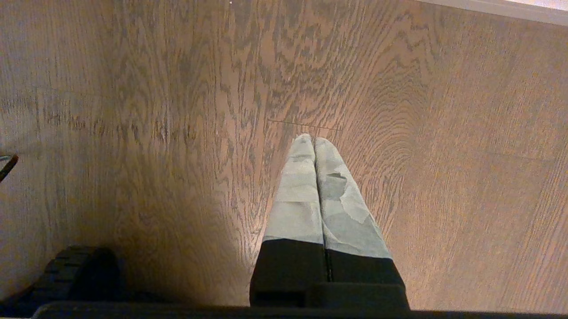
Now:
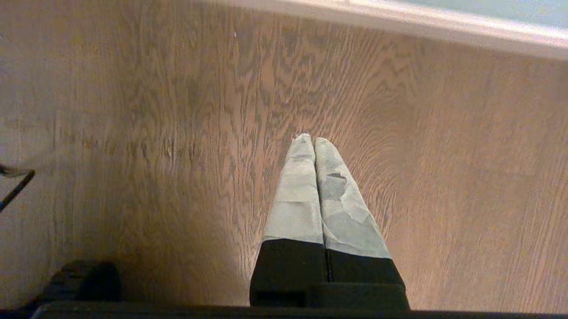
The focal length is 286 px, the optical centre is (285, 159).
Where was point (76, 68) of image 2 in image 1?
[55, 42]
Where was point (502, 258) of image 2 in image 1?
[510, 243]
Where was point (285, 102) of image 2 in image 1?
[287, 79]
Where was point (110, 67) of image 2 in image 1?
[93, 40]
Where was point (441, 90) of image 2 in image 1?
[459, 66]
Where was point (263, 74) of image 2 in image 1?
[262, 48]
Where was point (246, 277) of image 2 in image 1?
[247, 262]
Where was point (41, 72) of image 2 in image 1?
[16, 46]
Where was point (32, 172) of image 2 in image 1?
[15, 157]
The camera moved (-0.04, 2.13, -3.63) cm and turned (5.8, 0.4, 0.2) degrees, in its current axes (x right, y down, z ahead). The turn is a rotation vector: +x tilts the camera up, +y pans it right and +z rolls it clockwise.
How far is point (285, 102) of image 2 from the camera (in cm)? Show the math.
Match in image 1: (287, 79)
Lens distortion: small
Without the rotation = (287, 79) rotated by (-5.8, -0.4, -0.2) degrees = (285, 109)
Parallax in y = 109 - 102 = 7 px, too small to triangulate
Depth ≈ 52.9 cm
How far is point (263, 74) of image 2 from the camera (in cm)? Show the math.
Match in image 1: (262, 48)
Lens distortion: small
Without the rotation = (262, 48) rotated by (-5.8, -0.4, -0.2) degrees = (260, 80)
Parallax in y = 80 - 74 = 6 px, too small to triangulate
Depth ≈ 52.2 cm
